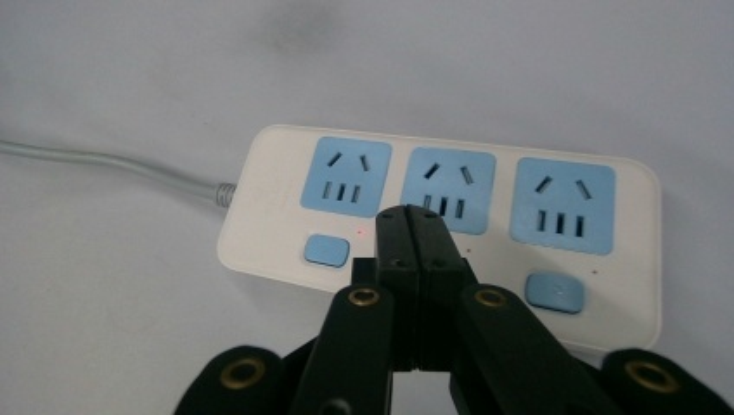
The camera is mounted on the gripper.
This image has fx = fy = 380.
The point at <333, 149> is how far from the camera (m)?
0.16

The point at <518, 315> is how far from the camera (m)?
0.06

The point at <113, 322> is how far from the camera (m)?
0.19

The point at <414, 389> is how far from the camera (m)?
0.15

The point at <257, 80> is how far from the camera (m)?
0.23

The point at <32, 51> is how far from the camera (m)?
0.29

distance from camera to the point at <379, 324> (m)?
0.06

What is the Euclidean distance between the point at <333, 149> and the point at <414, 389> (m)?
0.10

